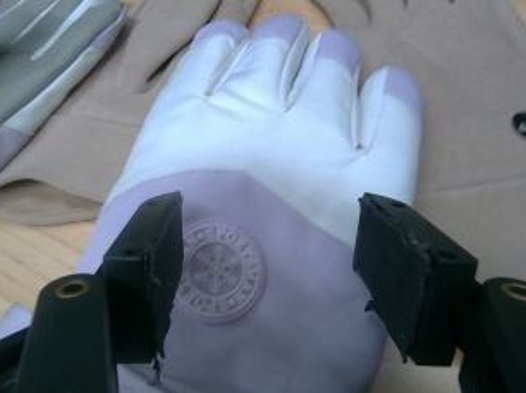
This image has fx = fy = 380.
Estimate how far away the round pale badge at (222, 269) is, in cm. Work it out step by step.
Real span ≈ 2.8 cm
Edges: (215, 321), (229, 225)
Span in the image = √((229 - 215)² + (321 - 225)²) = 97 px
Distance from the camera = focal length × real span / span in the image = 380 × 2.8 / 97 = 11.0 cm
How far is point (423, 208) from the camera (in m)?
0.136
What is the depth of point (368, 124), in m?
0.136
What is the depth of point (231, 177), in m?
0.118
